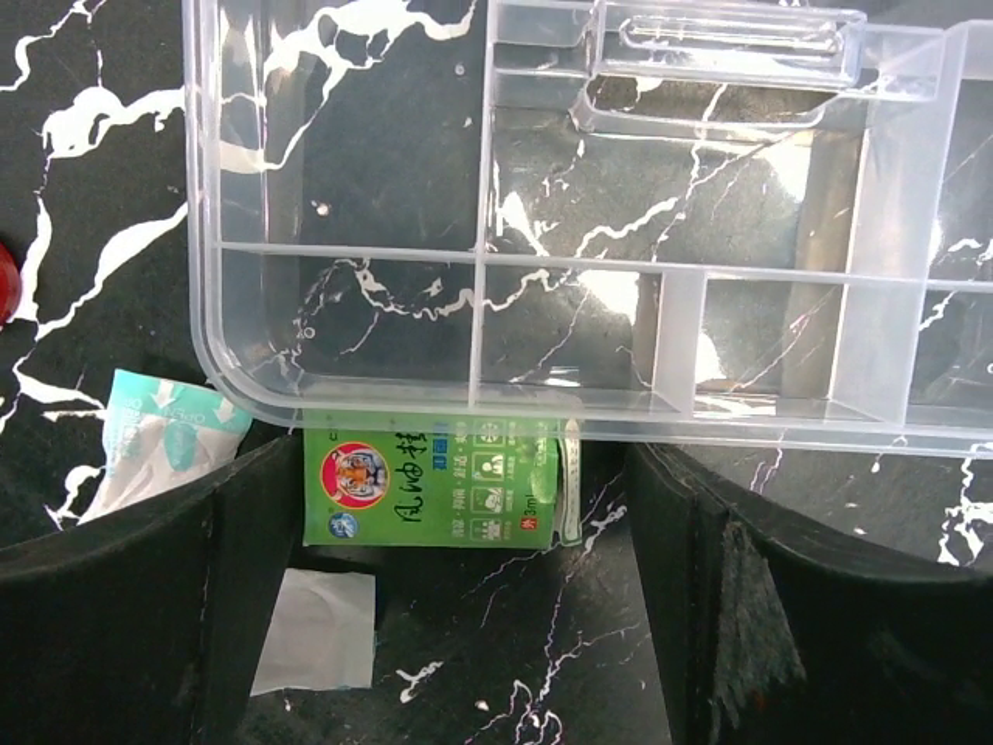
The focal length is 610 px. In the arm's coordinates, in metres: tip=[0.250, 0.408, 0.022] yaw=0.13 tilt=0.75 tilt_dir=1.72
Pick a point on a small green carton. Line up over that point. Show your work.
Small green carton: pixel (427, 483)
Spot straight below the gripper: (464, 447)
Error right in the image ~ -0.008 m
Error up in the image ~ -0.004 m
Image right, in the arm's axes = (cos(yaw), sin(yaw)) = (cos(0.13), sin(0.13)) = (0.992, 0.130)
Image up, in the arm's axes = (-sin(yaw), cos(yaw)) = (-0.130, 0.992)
Move = error right * image right + error up * image up = -0.008 * (0.992, 0.130) + (-0.004) * (-0.130, 0.992) = (-0.007, -0.005) m
Target = tip + move = (0.250, 0.408) + (-0.007, -0.005) = (0.243, 0.403) m
Distance to move = sqrt((-0.007)**2 + (-0.005)**2) = 0.009 m
Lined up already (within 0.02 m)? 0.009 < 0.02, so yes
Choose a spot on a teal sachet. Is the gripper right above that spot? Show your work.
Teal sachet: pixel (154, 450)
Spot straight below the gripper: (464, 447)
Error right in the image ~ -0.074 m
Error up in the image ~ 0.001 m
Image right, in the arm's axes = (cos(yaw), sin(yaw)) = (cos(0.13), sin(0.13)) = (0.992, 0.130)
Image up, in the arm's axes = (-sin(yaw), cos(yaw)) = (-0.130, 0.992)
Move = error right * image right + error up * image up = -0.074 * (0.992, 0.130) + 0.001 * (-0.130, 0.992) = (-0.074, -0.009) m
Target = tip + move = (0.250, 0.408) + (-0.074, -0.009) = (0.176, 0.399) m
Distance to move = sqrt((-0.074)**2 + (-0.009)**2) = 0.075 m
Lined up (within 0.02 m)? 0.075 >= 0.02, so no
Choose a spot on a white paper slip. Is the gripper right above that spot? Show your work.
White paper slip: pixel (315, 629)
Spot straight below the gripper: (464, 447)
Error right in the image ~ -0.034 m
Error up in the image ~ -0.040 m
Image right, in the arm's axes = (cos(yaw), sin(yaw)) = (cos(0.13), sin(0.13)) = (0.992, 0.130)
Image up, in the arm's axes = (-sin(yaw), cos(yaw)) = (-0.130, 0.992)
Move = error right * image right + error up * image up = -0.034 * (0.992, 0.130) + (-0.040) * (-0.130, 0.992) = (-0.029, -0.044) m
Target = tip + move = (0.250, 0.408) + (-0.029, -0.044) = (0.221, 0.364) m
Distance to move = sqrt((-0.029)**2 + (-0.044)**2) = 0.053 m
Lined up (within 0.02 m)? 0.053 >= 0.02, so no
